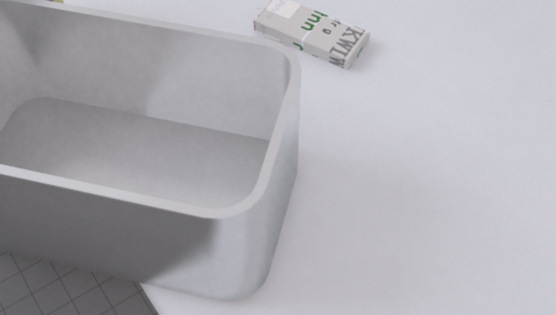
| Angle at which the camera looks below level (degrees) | 54 |
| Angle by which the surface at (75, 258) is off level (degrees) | 90 |
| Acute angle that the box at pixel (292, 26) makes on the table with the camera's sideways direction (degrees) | 31 |
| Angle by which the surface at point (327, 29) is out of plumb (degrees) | 90 |
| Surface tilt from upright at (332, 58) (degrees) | 0 |
